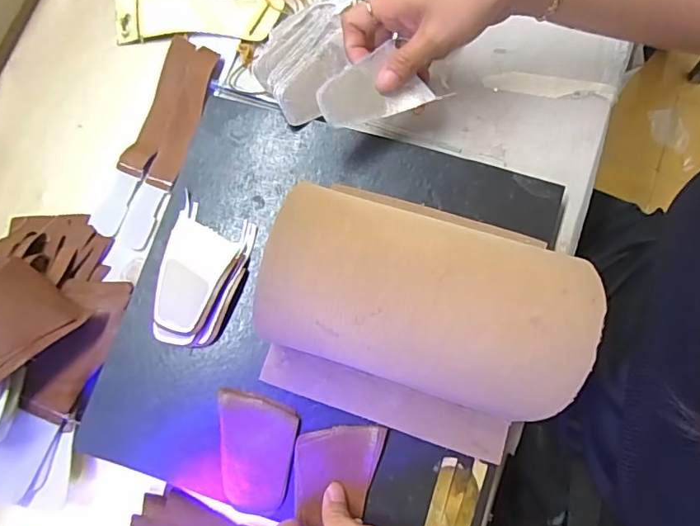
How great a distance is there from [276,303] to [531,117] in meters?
0.29

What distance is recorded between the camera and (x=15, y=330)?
1.197 feet

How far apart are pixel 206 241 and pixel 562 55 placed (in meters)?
0.35

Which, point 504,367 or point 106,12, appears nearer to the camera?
point 504,367

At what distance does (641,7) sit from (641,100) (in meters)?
1.00

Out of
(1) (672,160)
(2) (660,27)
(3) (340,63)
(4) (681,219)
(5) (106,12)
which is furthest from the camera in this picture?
(1) (672,160)

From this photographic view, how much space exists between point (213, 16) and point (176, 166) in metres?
0.14

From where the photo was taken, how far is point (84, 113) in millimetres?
453

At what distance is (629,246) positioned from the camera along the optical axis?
44.2cm

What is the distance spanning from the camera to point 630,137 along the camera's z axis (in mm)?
1199

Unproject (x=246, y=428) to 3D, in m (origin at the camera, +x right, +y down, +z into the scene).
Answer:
(-0.077, 0.123, 0.382)

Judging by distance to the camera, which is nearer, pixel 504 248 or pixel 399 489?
pixel 504 248

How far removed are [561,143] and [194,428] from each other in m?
0.38

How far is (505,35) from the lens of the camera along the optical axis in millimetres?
442

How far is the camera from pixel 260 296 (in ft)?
0.92

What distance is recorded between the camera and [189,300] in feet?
1.24

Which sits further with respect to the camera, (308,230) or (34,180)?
(34,180)

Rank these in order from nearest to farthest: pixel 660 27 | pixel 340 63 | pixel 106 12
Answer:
pixel 660 27, pixel 340 63, pixel 106 12

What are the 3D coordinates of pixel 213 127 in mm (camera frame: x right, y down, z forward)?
(-113, -113, 422)

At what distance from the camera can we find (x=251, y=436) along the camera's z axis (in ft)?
1.25

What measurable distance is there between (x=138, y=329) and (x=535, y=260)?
0.992 feet

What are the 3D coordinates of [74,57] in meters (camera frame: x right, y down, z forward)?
(-0.251, -0.188, 0.465)

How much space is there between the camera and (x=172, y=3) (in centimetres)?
46.4
